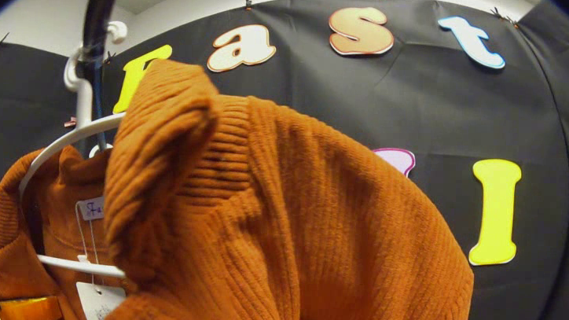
<question>what is distance of the spot at (471, 215) to the camera</question>
<answer>~46.4 cm</answer>
<question>I'd like to know which is nearer the camera: the spot at (357, 45) or the spot at (250, 137).</question>
<answer>the spot at (250, 137)</answer>
<question>What's the distance to the spot at (497, 203) from the camera position?</question>
<answer>~44.9 cm</answer>
<question>Looking at this photo, what's the depth of the spot at (141, 71)?</question>
<answer>~86.4 cm</answer>
<question>The spot at (108, 157) is how far from the camera?</question>
<answer>~11.2 cm</answer>
<question>How much distance lies between the spot at (497, 203) and the spot at (141, 71), point to point?</question>
<answer>~128.7 cm</answer>
<question>distance from the spot at (471, 215) to the spot at (357, 45)?</question>
<answer>~61.9 cm</answer>
<question>how far is it the spot at (473, 214) to the spot at (108, 157)</question>
<answer>~66.1 cm</answer>
